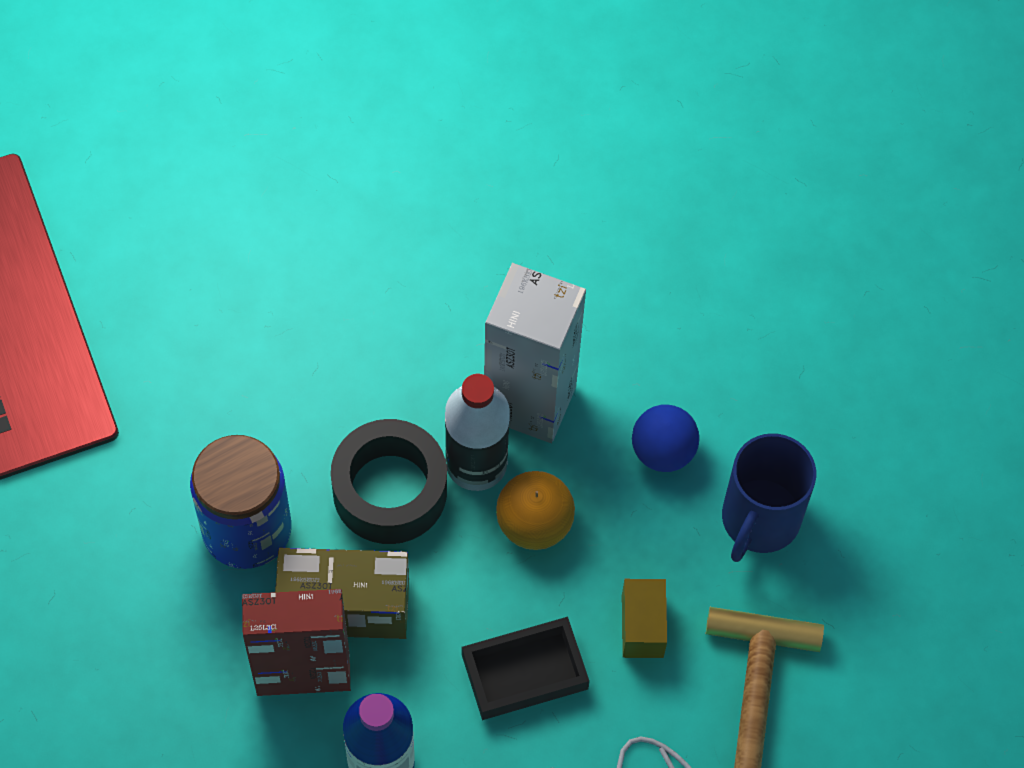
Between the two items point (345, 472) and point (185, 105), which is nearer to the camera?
point (345, 472)

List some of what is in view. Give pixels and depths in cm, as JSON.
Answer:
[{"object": "ball", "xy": [665, 438], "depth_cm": 237.5}]

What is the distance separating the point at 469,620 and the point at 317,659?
0.18m

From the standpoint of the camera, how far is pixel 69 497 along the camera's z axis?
2.40 m

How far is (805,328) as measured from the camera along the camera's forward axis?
2.50 meters

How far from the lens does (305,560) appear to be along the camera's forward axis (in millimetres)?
2302

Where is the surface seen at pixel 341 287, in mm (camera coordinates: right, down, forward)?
(-175, -99, 2511)

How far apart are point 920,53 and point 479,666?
0.85 meters

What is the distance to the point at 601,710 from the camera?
232.1cm

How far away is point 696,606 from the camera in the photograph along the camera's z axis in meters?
2.37

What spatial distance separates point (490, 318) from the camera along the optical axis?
7.413 feet

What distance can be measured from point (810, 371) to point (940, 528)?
208 mm

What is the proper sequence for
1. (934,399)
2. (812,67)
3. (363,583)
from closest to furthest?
(363,583), (934,399), (812,67)

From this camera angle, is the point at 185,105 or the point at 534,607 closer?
the point at 534,607

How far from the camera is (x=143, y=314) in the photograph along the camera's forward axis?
249.3cm

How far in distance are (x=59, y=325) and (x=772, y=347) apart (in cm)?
72.4

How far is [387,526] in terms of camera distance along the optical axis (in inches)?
92.47

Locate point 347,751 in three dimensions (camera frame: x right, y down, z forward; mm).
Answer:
(-149, 334, 2218)
